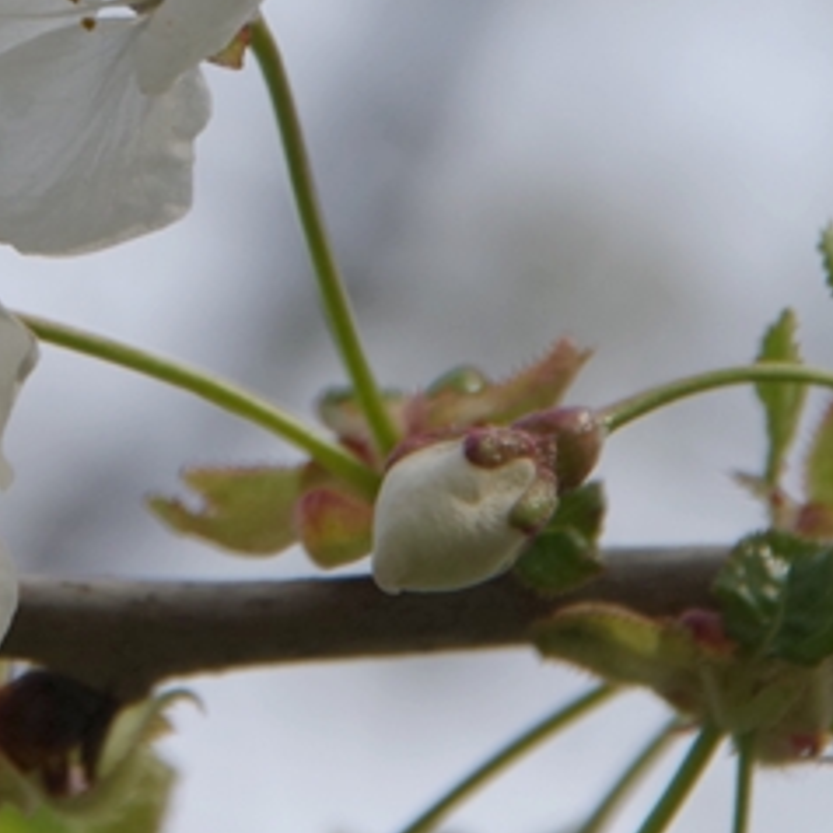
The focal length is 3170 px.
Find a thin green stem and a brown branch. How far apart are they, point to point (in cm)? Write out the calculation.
Thin green stem: pixel (320, 239), depth ≈ 13.8 cm
Brown branch: pixel (260, 617), depth ≈ 13.6 cm
Difference across the image ≈ 1.6 cm
Depth difference = 13.8 - 13.6 = 0.2 cm
Distance = √(difference across the image² + depth difference²) = √(1.6² + 0.2²) = 1.6 cm
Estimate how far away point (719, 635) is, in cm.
13.6
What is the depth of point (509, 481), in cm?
12.8
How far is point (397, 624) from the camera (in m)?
0.137
